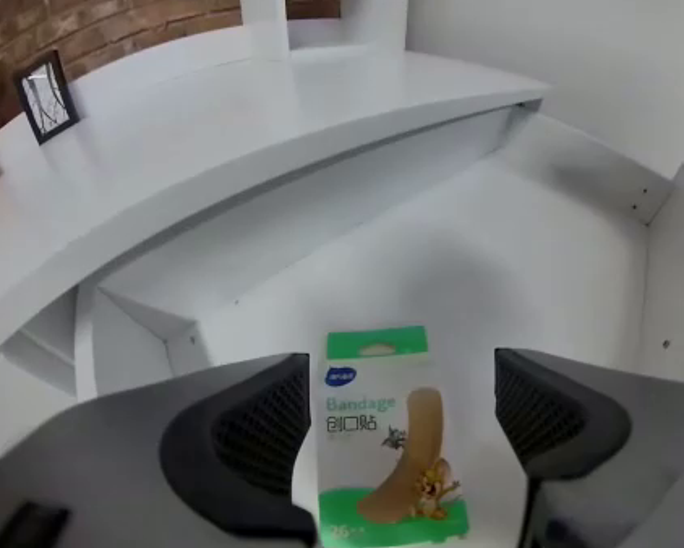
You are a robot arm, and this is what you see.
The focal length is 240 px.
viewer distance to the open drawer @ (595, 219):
20.0 centimetres
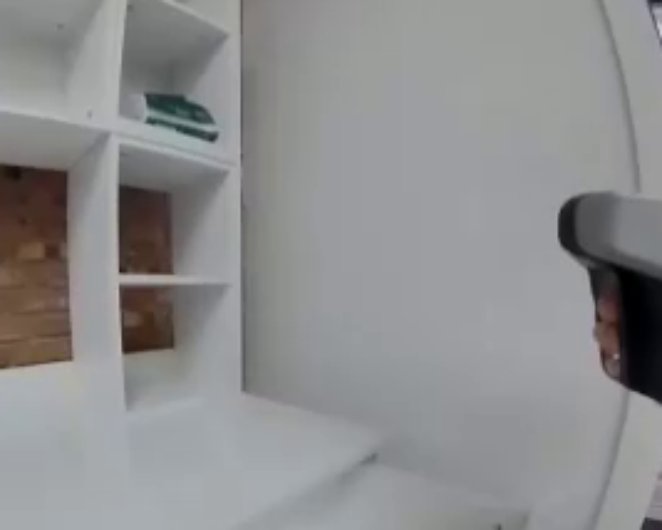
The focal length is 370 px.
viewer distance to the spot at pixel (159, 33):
77.4 centimetres
